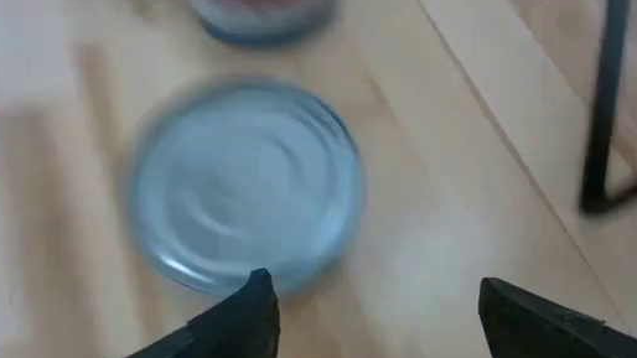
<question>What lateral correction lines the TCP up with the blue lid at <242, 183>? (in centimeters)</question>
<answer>4.8 centimeters to the left</answer>
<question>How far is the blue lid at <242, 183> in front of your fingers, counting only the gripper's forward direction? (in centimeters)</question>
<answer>approx. 4.3 centimeters</answer>
